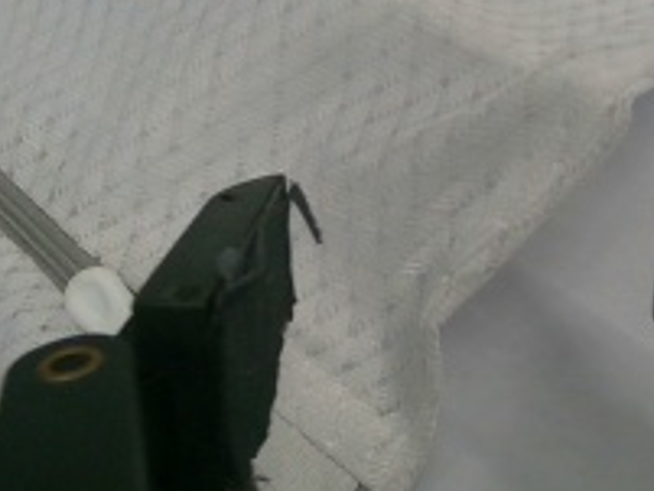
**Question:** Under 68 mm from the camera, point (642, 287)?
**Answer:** No

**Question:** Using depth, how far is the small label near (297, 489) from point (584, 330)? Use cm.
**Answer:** 6.3 cm

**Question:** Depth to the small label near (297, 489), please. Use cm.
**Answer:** 13.3 cm

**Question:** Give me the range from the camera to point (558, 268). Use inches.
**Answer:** 5.7 in

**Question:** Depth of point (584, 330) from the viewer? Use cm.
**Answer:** 13.8 cm

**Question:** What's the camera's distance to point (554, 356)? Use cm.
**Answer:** 13.7 cm

